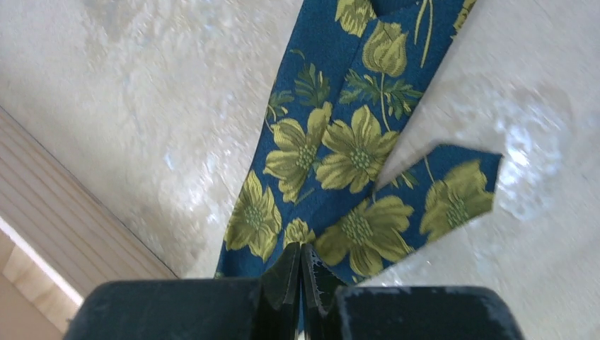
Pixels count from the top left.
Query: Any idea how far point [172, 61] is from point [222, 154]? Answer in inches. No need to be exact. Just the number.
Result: 2
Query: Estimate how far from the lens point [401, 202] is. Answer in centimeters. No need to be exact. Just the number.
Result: 15
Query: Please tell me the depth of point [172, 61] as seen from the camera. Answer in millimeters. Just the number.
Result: 167
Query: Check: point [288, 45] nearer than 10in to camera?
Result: Yep
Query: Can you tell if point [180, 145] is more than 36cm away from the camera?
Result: Nope
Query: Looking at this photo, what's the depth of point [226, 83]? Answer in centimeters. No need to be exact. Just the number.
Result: 16
